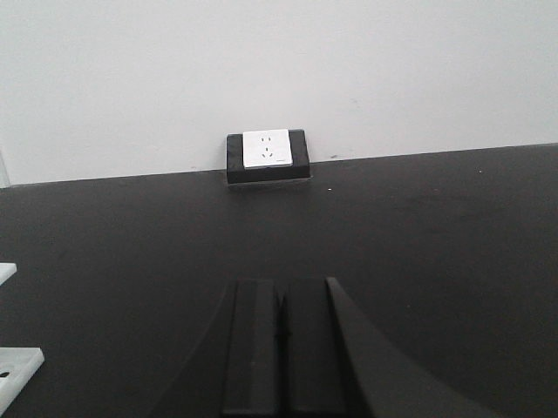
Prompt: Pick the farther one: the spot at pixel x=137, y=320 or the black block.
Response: The black block is the farther one.

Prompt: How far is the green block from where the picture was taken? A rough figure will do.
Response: No green block in view, so I can't say.

